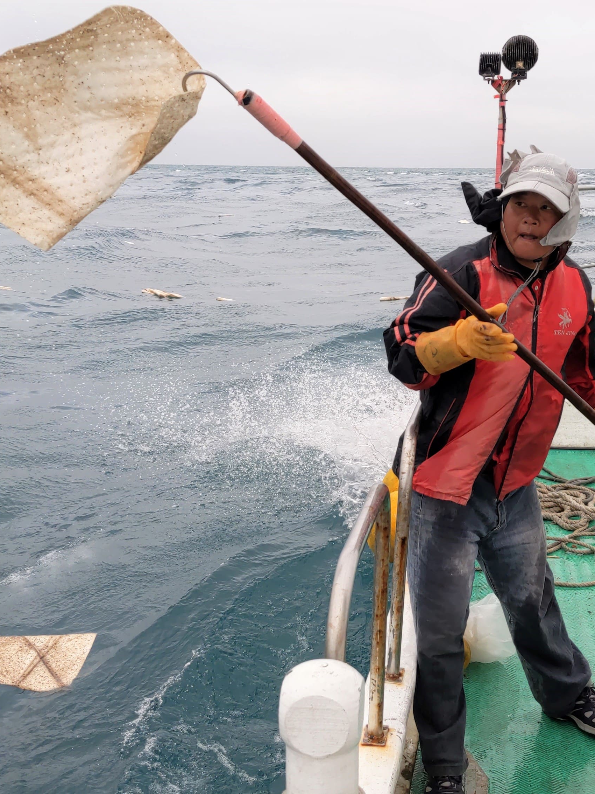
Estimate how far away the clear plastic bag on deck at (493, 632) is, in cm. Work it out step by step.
Endpoints: (474, 601), (493, 662)
True size ≈ 27.4 cm
Apparent size = sqrt((493 - 474)^2 + (662 - 601)^2) = 64 px
Focal length ≈ 830 px
Depth = focal length * true size / apparent size = 830 * 27.4 / 64 = 355.3 cm
